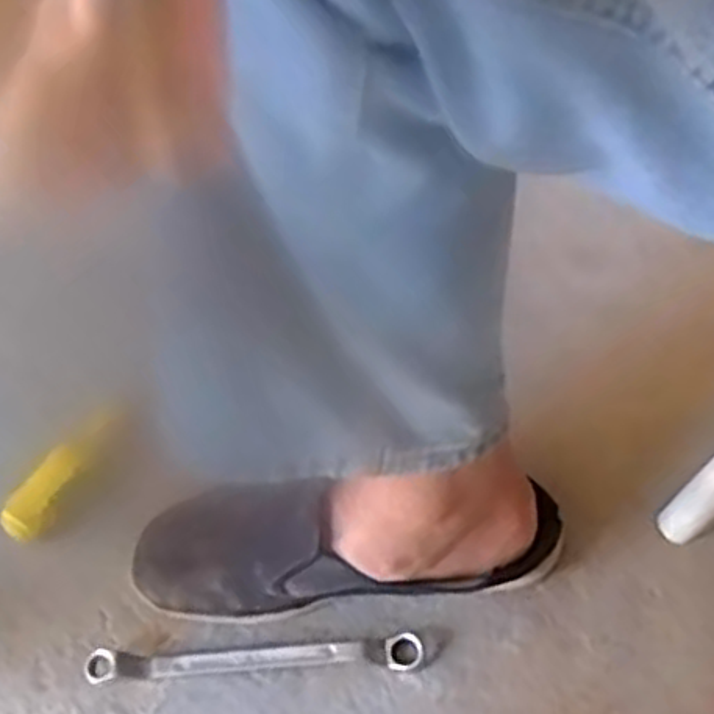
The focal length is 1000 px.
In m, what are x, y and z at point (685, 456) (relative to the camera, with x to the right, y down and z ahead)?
(0.211, 0.065, 0.659)

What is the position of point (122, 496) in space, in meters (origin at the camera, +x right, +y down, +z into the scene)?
(-0.153, 0.091, 0.643)

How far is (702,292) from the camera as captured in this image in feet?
2.413

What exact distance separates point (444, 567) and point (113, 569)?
21.0 cm

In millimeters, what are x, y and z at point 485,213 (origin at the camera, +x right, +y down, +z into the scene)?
(50, -56, 400)

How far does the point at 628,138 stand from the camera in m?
0.344

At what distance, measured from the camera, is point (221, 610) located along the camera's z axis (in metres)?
0.574

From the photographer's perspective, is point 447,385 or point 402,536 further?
point 402,536

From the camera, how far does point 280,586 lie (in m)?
0.564

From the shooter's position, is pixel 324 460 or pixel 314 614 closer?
pixel 324 460

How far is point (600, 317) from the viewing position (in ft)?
2.369

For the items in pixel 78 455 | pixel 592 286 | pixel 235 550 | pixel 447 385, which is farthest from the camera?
pixel 592 286

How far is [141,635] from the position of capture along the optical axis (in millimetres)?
592

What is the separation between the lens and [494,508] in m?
0.554

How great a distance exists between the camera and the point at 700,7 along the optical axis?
29.9 cm

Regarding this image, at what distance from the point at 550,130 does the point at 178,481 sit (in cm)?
38.3

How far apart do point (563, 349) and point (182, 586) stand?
12.18 inches

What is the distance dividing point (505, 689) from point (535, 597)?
5.7 cm

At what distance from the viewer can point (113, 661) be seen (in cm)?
56.3

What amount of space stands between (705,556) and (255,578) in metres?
0.278

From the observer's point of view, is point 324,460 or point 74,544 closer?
point 324,460

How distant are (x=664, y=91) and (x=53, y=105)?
8.79 inches

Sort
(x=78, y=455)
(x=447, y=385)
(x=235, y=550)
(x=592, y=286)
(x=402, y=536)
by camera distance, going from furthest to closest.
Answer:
(x=592, y=286) > (x=78, y=455) > (x=235, y=550) > (x=402, y=536) > (x=447, y=385)
